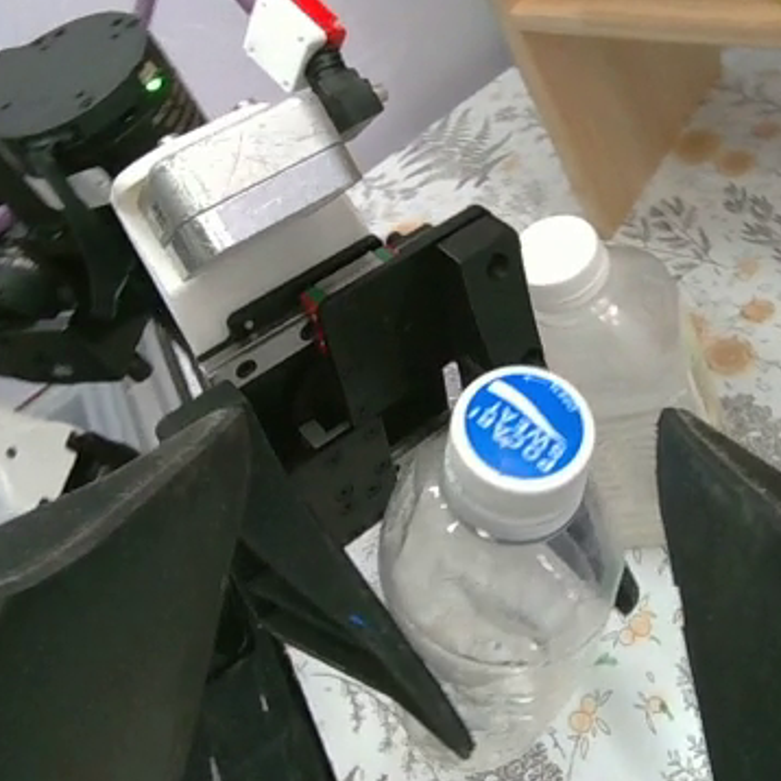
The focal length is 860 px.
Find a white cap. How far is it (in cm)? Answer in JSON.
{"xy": [518, 452], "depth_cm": 17.4}
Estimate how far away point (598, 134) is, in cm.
61.1
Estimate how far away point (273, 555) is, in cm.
22.1
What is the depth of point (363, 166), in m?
0.884
